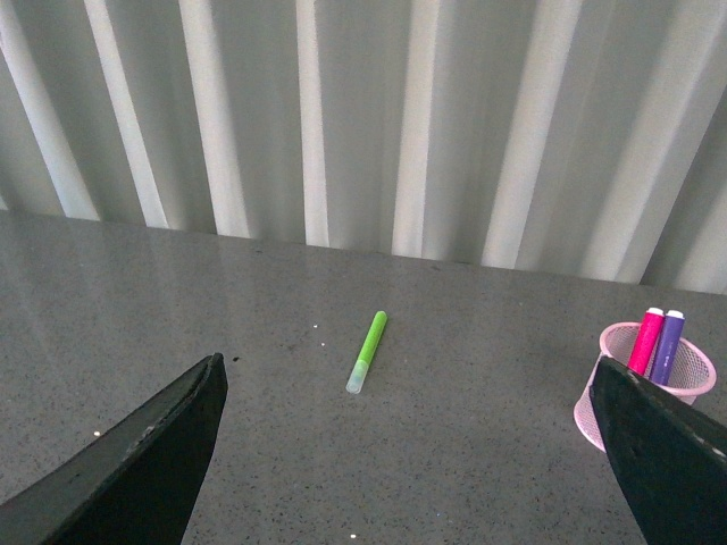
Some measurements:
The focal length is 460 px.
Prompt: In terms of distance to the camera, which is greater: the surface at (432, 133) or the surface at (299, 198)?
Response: The surface at (299, 198)

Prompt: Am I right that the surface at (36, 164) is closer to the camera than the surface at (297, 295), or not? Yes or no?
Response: No

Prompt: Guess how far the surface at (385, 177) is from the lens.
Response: Roughly 69.0 centimetres

